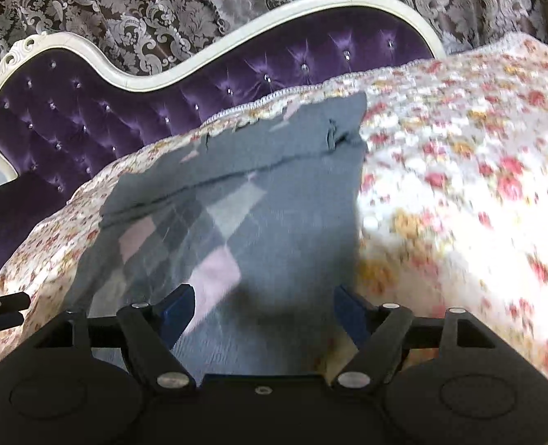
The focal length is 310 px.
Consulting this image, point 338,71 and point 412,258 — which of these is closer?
point 412,258

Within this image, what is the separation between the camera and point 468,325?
2.96 inches

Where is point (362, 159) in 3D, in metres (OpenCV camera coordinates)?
(0.088, -0.062, 0.291)

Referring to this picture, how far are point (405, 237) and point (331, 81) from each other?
0.427m

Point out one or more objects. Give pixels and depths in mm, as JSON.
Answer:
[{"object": "purple tufted backrest", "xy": [179, 86], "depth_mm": 675}, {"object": "floral bedspread", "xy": [467, 197], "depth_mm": 221}]

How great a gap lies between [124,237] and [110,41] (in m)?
0.651

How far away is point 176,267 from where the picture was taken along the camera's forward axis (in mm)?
258

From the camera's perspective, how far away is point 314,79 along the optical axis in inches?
23.73

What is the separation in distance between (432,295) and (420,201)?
0.316 feet

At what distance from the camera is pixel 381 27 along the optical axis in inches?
20.44

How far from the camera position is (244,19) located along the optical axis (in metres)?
0.586

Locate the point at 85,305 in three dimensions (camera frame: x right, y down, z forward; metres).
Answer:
(-0.203, 0.090, 0.276)

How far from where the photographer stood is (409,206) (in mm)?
237

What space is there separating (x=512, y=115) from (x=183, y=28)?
0.742 metres

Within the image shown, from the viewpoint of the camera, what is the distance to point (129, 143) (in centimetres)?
74.8

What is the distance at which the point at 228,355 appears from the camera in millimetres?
167

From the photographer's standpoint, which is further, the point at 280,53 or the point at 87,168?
the point at 87,168

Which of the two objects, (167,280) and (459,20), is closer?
(167,280)
